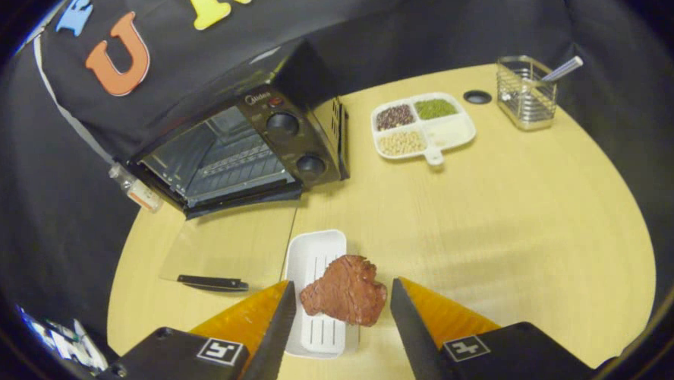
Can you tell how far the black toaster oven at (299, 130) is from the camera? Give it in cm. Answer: about 26.5 cm
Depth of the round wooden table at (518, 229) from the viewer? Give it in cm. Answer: about 21.9 cm
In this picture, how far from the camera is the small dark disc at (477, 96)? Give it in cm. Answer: about 37.8 cm
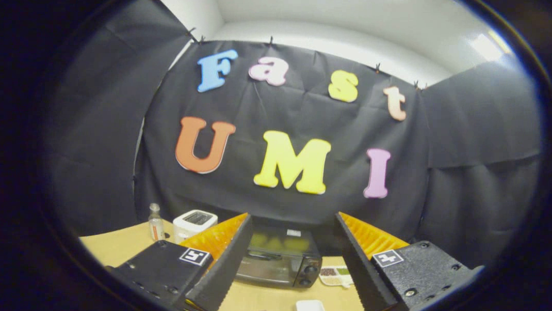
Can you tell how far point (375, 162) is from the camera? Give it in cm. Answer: about 77.8 cm
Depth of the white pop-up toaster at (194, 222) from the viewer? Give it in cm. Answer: about 51.6 cm
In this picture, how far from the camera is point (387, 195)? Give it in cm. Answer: about 74.3 cm
